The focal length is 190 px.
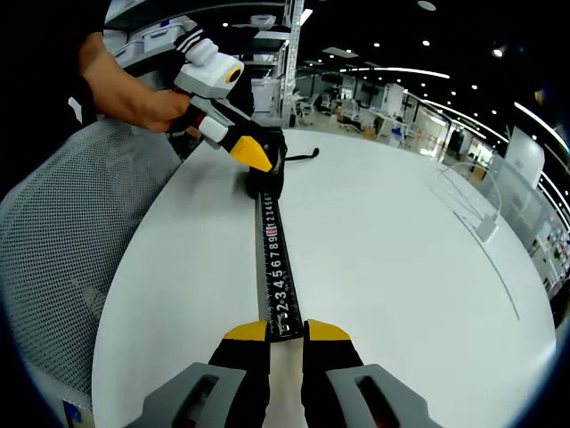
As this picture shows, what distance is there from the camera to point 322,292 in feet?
0.51

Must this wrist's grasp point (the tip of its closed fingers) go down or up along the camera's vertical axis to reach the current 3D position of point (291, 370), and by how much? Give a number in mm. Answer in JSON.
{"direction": "down", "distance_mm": 36}

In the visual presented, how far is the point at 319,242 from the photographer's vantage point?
7.76 inches

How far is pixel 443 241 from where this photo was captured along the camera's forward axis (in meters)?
0.23

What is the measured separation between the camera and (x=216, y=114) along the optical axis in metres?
0.18

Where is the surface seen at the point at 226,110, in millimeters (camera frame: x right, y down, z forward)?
(-80, -156, 205)

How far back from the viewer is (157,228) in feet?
0.61

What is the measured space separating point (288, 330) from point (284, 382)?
40 mm

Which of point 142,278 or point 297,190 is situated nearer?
point 142,278

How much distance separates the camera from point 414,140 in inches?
138.00

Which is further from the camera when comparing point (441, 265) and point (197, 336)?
point (441, 265)

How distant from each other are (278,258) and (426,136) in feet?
16.96

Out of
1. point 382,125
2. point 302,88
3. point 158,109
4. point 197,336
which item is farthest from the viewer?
point 302,88

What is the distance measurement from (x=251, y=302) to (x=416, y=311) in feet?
0.51

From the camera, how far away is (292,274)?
0.15 m

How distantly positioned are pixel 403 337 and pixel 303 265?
0.12 m

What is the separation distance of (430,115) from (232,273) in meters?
5.49

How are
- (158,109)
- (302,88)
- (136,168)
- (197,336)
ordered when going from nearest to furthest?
1. (197,336)
2. (158,109)
3. (136,168)
4. (302,88)

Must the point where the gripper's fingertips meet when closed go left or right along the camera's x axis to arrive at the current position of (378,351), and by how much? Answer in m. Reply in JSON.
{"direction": "right", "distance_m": 0.068}

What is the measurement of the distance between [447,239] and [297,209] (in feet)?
0.84

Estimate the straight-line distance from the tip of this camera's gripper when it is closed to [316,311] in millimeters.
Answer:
25

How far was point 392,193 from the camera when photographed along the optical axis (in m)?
0.31

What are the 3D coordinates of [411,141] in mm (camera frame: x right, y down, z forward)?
(3035, -2108, 3503)

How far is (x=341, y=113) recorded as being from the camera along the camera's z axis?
3.92 meters

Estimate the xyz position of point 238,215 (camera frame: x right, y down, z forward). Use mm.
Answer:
(-58, -15, 218)

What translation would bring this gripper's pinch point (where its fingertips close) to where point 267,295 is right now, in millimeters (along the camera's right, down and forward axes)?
(-18, -12, 6)

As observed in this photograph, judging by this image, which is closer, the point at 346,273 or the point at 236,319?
the point at 236,319
